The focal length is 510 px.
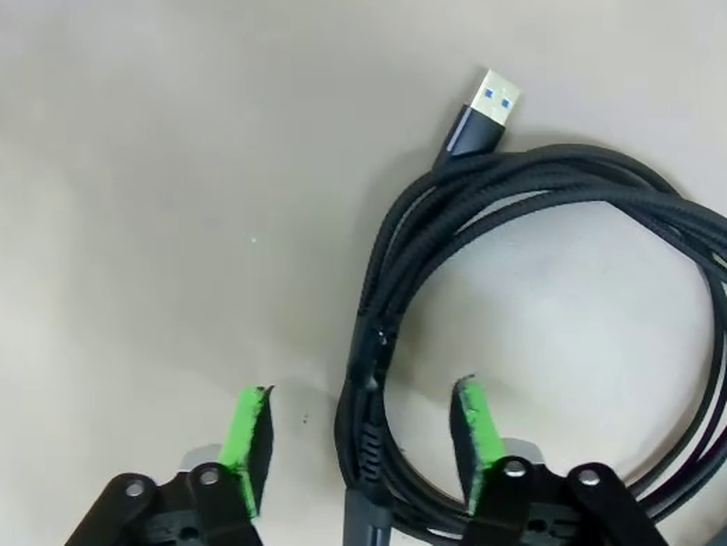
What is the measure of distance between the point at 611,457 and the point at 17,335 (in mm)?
241

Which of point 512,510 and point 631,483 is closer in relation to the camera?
point 512,510

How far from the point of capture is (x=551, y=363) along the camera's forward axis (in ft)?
0.541

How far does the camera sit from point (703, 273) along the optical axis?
0.153 meters

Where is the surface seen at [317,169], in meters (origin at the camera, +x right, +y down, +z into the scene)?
(-0.013, -0.030, 0.145)

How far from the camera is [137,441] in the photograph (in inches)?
7.01

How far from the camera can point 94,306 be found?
16.0 centimetres

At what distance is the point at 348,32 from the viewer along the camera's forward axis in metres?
0.132

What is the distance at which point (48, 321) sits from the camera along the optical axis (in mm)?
162

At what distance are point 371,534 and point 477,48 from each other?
0.516 ft

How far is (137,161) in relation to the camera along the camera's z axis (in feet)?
0.472

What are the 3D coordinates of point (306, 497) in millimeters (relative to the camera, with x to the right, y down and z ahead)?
(-22, 88, 185)

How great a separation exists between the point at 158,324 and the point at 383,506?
96 millimetres

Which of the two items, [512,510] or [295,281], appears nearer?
[512,510]

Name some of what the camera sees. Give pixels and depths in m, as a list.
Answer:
- plug (489, 111): 0.137 m

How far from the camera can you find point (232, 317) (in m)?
0.160

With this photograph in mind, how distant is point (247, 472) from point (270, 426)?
0.034m

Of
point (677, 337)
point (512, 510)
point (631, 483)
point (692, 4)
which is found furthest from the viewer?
point (631, 483)
